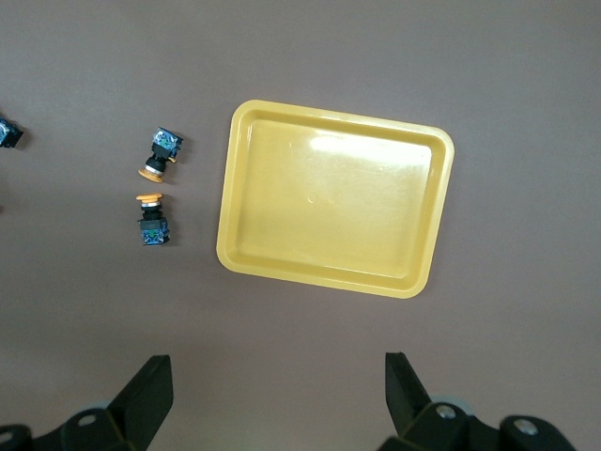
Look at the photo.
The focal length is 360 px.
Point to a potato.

Potato not visible

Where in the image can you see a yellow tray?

[333, 281]

